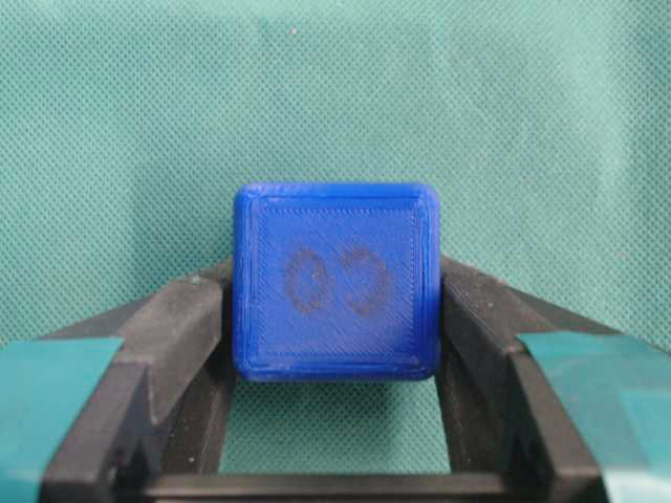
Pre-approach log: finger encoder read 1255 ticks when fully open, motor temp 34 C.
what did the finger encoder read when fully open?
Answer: 1255 ticks
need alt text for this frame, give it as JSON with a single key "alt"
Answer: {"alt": "A blue block with two dark smudges on its top, between black gripper fingers above green fabric."}
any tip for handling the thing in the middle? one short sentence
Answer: Keep the two fingers level and squeeze evenly on its flat left and right sides.
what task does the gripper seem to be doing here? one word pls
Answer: Grasping
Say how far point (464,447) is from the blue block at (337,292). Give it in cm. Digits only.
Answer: 4.0
